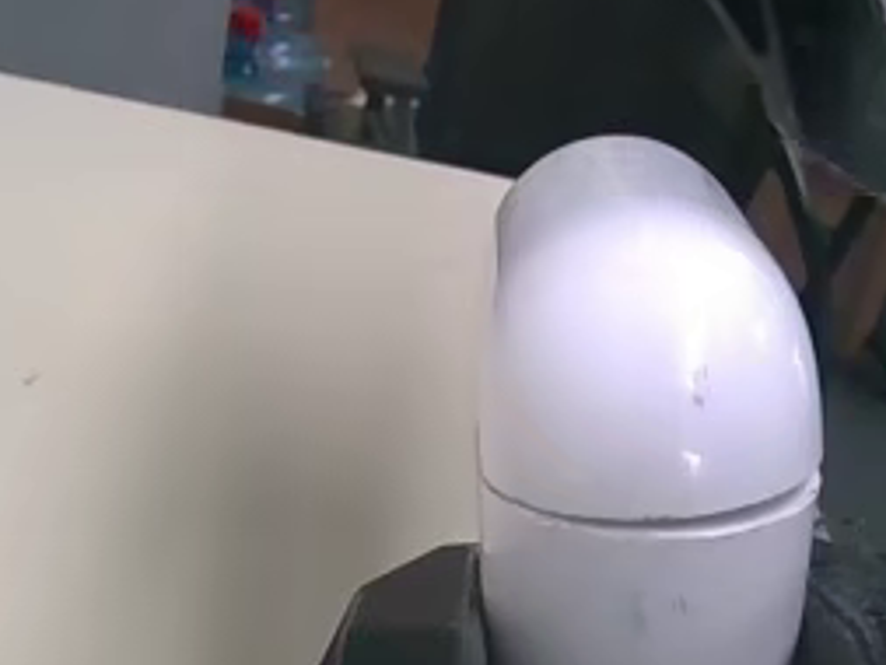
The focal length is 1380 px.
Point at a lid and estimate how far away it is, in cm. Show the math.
Pixel: (646, 390)
Edges: (492, 329), (807, 329)
Span in the image = 807 - 492 = 315 px
Actual span ≈ 1.9 cm
Depth = focal length × actual span / span in the image = 1380 × 1.9 / 315 = 8.3 cm
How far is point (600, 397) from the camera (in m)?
0.08
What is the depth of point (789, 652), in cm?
8.2
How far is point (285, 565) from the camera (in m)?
0.30
